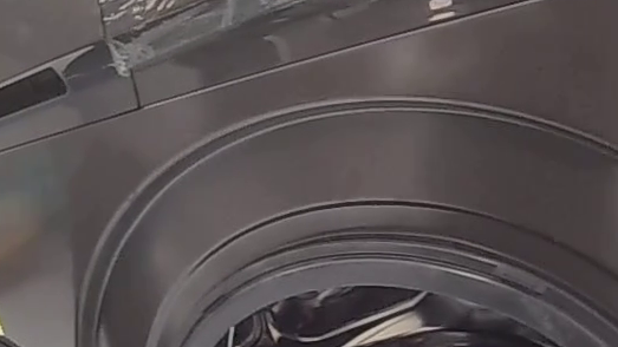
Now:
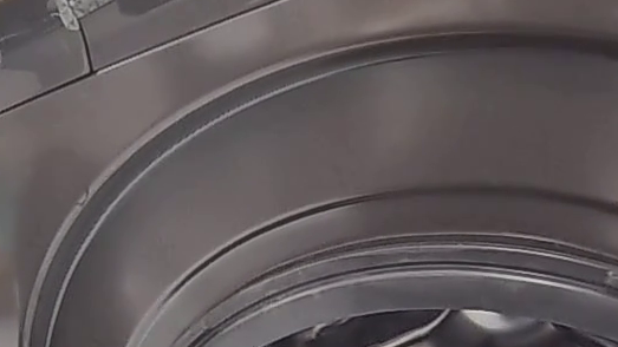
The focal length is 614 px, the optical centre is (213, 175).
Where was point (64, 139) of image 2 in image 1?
[116, 153]
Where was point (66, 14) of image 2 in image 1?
[120, 65]
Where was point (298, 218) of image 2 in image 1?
[285, 218]
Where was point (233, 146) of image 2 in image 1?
[240, 166]
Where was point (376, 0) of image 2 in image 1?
[339, 74]
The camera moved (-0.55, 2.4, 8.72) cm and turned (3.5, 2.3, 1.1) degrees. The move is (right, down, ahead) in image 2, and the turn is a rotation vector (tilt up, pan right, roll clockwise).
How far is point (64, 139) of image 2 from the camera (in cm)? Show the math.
Same point in image 1: (116, 153)
Lens distortion: small
Without the rotation = (116, 153) rotated by (-3.5, -2.3, -1.1) degrees = (91, 193)
Shift in y = 193 − 139 = 54 px
Pixels from centre = 193 − 175 = 18 px
Depth = (focal length × move down − pixels from centre × move ahead) ÷ shift = (614 × 2.4 − 18 × 8.72) ÷ 54 = (1473.6 − 156.96) ÷ 54 = 1316.64 ÷ 54 = 24.4 cm
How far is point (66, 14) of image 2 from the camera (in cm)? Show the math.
Same point in image 1: (120, 65)
Lens distortion: small
Without the rotation = (120, 65) rotated by (-3.5, -2.3, -1.1) degrees = (94, 105)
Shift in y = 105 − 14 = 91 px
Pixels from centre = 105 − 175 = -70 px
Depth = (focal length × move down − pixels from centre × move ahead) ÷ shift = (614 × 2.4 − (-70) × 8.72) ÷ 91 = (1473.6 − (-610.4)) ÷ 91 = 2084 ÷ 91 = 22.9 cm
